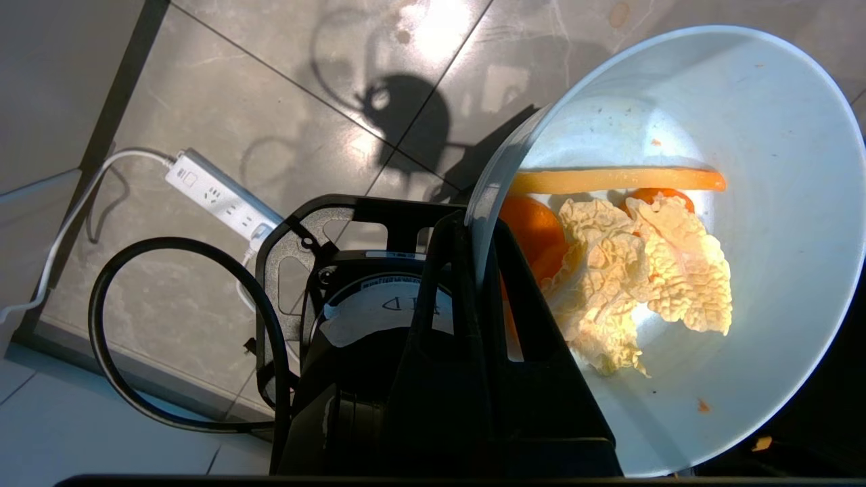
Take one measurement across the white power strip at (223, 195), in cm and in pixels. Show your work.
Actual span ≈ 6.3 cm
Endpoints: (210, 212), (235, 181)
Apparent span = sqrt((235 - 210)^2 + (212 - 181)^2) = 40 px
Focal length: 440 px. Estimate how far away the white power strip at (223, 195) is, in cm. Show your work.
Depth = focal length * actual span / apparent span = 440 * 6.3 / 40 = 69.3 cm
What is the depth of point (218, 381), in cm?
86.4
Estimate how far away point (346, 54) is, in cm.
64.9
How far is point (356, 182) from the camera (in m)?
0.72
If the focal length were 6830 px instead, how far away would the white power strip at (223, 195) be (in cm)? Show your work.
Depth = focal length * actual span / apparent span = 6830 * 6.3 / 40 = 1075.7 cm
